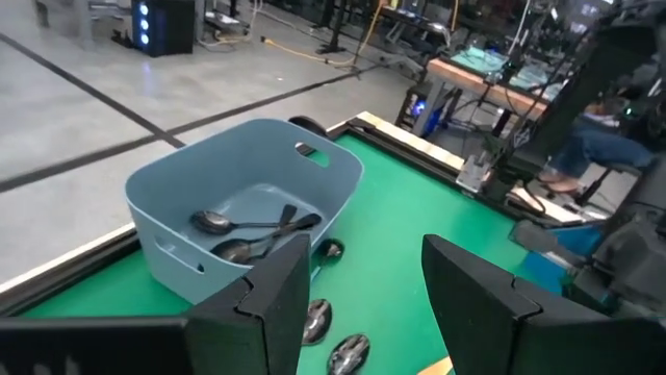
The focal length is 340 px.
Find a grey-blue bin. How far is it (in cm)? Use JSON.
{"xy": [241, 173], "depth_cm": 51.4}
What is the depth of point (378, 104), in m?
3.414
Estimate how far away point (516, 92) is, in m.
1.810
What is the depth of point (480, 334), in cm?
7.2
